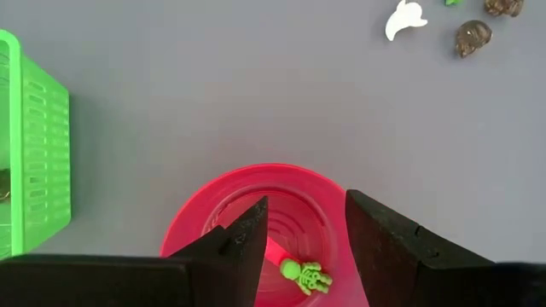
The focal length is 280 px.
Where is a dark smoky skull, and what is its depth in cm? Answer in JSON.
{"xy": [474, 33], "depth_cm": 19.2}
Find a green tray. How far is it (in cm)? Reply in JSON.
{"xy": [35, 124], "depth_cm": 13.9}
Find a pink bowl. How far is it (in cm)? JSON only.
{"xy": [305, 222], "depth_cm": 18.7}
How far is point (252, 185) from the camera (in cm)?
18.1
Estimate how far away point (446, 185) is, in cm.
20.3
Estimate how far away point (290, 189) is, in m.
0.18
